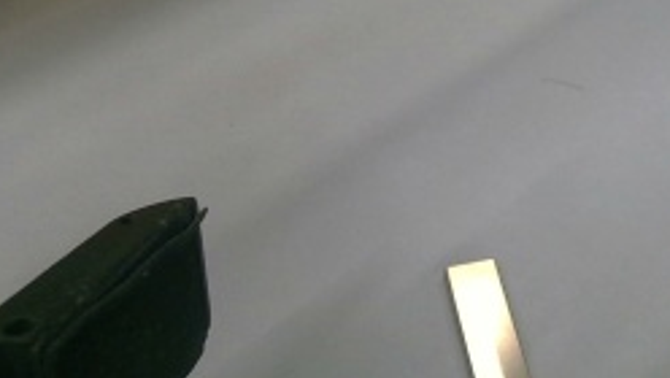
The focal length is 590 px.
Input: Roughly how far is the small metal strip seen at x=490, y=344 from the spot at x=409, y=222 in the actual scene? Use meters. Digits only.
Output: 0.035
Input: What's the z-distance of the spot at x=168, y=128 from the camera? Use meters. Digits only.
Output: 0.162
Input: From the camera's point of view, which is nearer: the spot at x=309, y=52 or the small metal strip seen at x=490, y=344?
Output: small metal strip seen at x=490, y=344
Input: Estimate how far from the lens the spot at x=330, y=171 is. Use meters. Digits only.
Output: 0.153
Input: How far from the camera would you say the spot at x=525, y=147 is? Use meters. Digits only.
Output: 0.153
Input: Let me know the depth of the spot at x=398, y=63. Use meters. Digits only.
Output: 0.169
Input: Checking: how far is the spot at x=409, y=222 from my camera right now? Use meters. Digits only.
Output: 0.145
